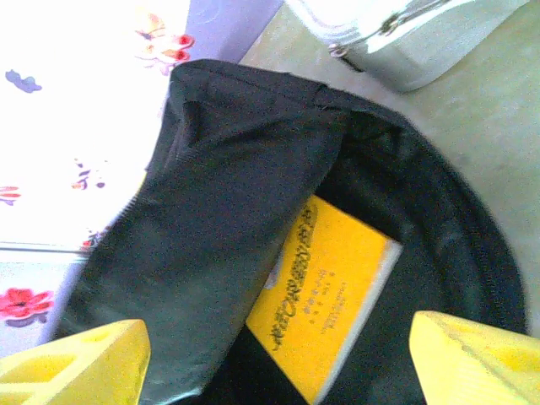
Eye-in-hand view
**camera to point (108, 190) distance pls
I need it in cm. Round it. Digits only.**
65

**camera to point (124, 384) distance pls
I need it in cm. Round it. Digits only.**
8

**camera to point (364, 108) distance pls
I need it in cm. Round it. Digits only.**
20

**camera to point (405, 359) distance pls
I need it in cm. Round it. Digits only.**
21

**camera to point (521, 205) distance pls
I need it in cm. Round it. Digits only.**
19

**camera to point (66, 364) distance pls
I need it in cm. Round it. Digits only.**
7

